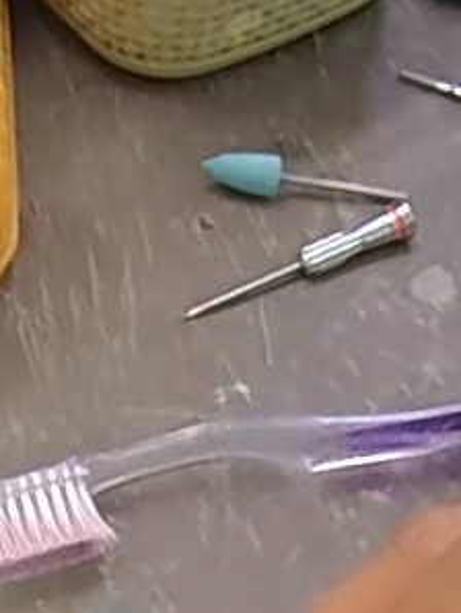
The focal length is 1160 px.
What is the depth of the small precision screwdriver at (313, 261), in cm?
27.0
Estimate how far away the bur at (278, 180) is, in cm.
28.7
